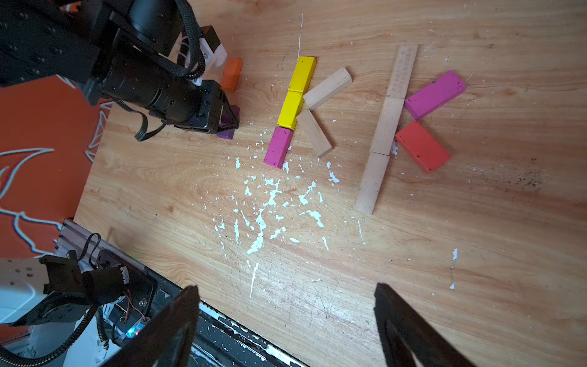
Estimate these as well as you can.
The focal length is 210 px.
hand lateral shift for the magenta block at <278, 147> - 0.7 inches left
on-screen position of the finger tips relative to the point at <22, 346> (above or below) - Above
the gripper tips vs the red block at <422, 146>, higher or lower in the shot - Lower
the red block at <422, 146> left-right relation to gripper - Right
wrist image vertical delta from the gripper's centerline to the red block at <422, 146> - 0.3 inches up
